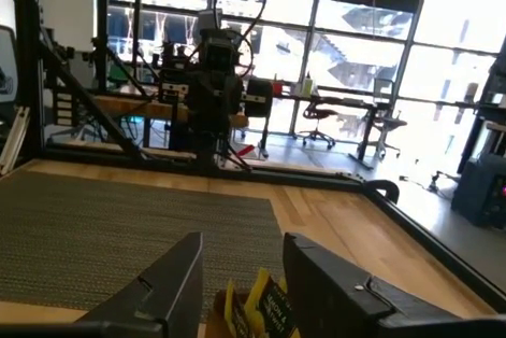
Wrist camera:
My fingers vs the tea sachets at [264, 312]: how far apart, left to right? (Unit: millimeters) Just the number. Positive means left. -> -25
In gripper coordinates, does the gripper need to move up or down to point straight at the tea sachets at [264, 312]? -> down
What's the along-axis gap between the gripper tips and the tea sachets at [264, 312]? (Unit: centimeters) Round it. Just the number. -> 12
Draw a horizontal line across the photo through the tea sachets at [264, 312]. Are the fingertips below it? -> no
